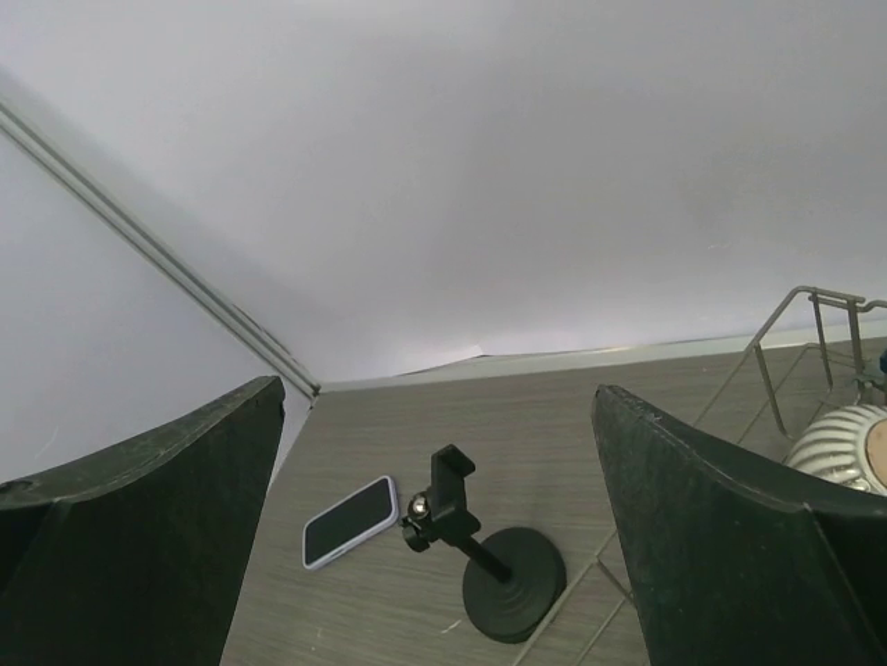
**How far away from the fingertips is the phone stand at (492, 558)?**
42.5 centimeters.

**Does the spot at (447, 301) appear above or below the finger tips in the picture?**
Above.

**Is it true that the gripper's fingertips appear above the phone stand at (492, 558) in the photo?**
Yes.

